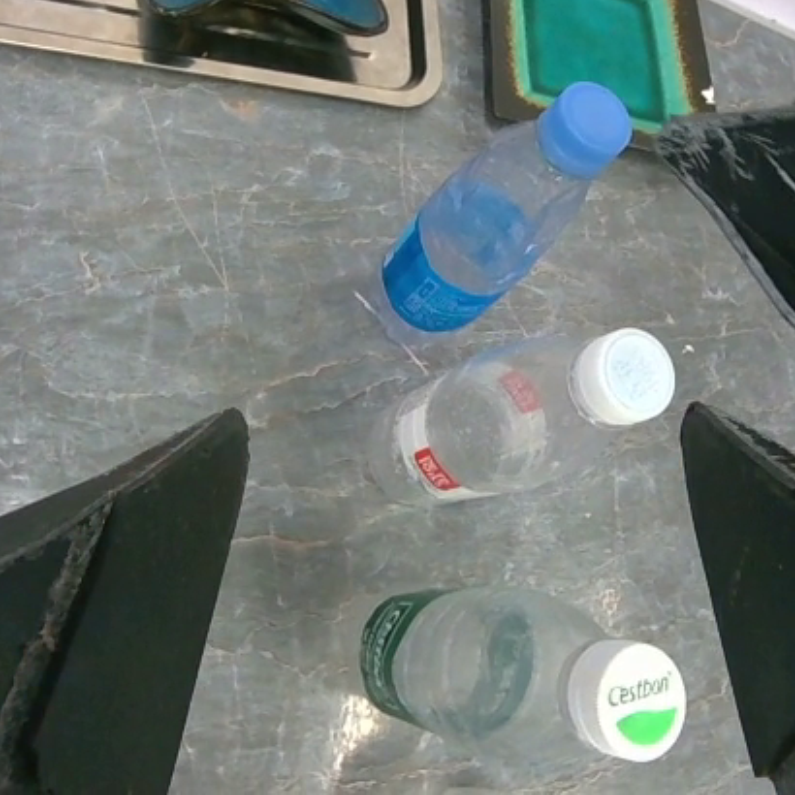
Scrolling through this picture from its lower end, which of the white-capped bottle seen at <503, 669> or the blue cap seen at <584, 127> do you come across first?
=> the white-capped bottle
Someone directly in front of the camera, looking back at it, wants to face the blue cap seen at <584, 127>. Should they turn right or left?
=> left
